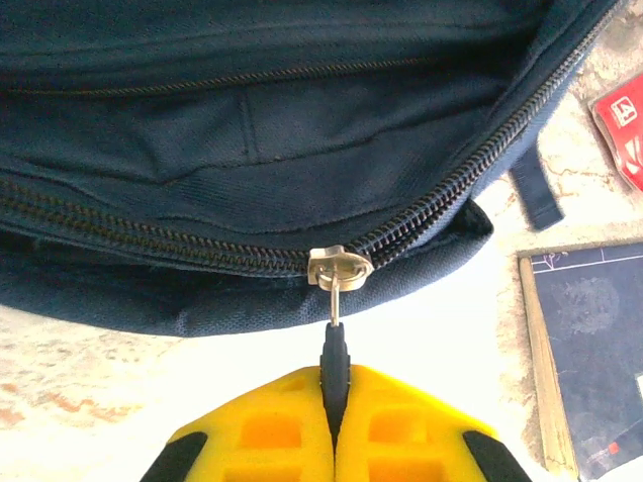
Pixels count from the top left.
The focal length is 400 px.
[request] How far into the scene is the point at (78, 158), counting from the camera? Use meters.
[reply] It's about 0.150 m away.
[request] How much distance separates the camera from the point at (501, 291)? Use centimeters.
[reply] The depth is 23.3 cm.
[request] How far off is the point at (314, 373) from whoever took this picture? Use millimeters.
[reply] 85 mm or so.
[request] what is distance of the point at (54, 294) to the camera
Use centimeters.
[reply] Estimated at 13.4 cm.
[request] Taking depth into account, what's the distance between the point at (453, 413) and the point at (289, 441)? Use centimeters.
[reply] I'd say 2.9 cm.
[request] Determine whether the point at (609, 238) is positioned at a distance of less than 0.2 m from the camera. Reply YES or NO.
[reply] NO
